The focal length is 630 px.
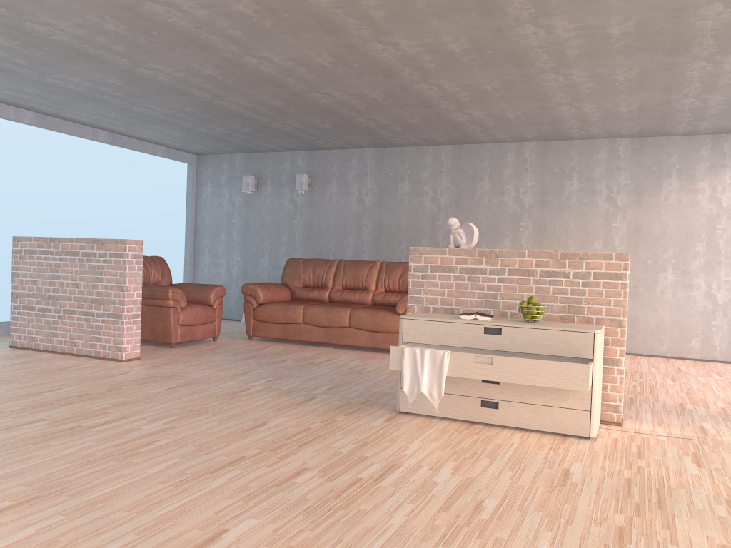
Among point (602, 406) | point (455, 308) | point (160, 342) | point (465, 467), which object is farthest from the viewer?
point (160, 342)

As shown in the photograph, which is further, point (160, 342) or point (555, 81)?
point (160, 342)

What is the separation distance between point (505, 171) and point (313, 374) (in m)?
3.95

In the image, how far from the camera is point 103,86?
5.86 m

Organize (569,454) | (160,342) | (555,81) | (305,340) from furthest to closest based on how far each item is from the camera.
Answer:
(305,340) → (160,342) → (555,81) → (569,454)

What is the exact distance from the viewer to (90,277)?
18.3 feet

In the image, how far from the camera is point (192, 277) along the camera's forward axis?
9653mm

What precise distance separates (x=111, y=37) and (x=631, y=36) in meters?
3.56

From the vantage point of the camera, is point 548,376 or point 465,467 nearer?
point 465,467

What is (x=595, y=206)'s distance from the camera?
735cm

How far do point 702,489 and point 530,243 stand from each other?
200 inches

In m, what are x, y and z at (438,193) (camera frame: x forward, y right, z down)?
(8.11, 0.94, -1.03)

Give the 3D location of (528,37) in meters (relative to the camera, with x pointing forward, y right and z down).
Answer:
(4.20, 1.08, -1.57)

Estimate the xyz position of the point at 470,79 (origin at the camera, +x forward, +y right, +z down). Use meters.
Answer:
(5.20, 0.86, -1.60)

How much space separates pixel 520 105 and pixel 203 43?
297 centimetres

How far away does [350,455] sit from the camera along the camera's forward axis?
3062 millimetres

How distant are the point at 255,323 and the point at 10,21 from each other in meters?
3.85

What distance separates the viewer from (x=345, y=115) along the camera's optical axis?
21.7 feet

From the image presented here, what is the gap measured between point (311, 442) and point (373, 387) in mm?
1557

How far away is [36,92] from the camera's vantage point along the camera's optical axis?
6.17 m

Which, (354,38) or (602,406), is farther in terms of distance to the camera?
(354,38)

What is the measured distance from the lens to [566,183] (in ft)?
24.5

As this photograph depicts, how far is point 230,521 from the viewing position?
7.37 feet
